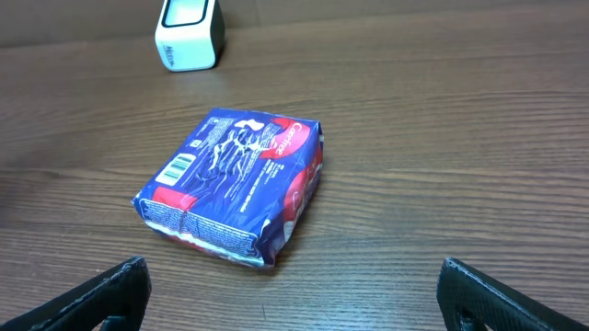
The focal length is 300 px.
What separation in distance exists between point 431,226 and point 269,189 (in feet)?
0.445

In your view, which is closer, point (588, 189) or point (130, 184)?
point (588, 189)

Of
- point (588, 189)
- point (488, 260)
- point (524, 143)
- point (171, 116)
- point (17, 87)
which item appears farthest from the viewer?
point (17, 87)

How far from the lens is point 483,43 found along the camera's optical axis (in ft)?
1.397

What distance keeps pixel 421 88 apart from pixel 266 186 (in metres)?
0.259

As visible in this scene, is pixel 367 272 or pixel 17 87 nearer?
pixel 367 272

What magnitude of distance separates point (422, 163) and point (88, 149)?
393 mm

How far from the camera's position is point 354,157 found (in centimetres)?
30.5

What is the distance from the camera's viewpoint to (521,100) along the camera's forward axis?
0.332 metres

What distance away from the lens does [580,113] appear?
305 mm

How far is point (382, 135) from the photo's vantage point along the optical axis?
0.321m

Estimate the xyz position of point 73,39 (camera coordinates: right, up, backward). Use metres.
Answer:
(-0.492, 0.282, -0.666)

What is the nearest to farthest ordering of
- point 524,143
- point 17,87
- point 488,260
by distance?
point 488,260 → point 524,143 → point 17,87

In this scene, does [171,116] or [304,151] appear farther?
[171,116]

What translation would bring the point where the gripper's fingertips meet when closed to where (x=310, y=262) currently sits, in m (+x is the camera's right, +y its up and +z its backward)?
(0.015, -0.042, -0.139)

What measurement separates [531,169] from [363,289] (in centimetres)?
19.2

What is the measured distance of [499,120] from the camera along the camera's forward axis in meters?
0.313

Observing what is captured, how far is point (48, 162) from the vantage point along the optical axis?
0.367 meters

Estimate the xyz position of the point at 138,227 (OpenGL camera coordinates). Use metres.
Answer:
(-0.144, -0.060, -0.280)

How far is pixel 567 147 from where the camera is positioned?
27.8 centimetres

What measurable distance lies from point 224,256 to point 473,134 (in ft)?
0.885

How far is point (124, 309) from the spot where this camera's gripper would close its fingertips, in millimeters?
48

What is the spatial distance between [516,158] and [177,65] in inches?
18.44

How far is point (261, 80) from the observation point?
0.434 metres

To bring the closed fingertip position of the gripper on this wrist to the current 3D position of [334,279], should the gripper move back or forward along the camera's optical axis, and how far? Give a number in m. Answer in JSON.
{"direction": "forward", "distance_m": 0.128}

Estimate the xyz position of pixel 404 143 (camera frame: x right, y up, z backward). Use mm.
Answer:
(117, 21, -309)

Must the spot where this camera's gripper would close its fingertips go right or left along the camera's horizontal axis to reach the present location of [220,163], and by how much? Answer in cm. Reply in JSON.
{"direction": "left", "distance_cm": 5.7}
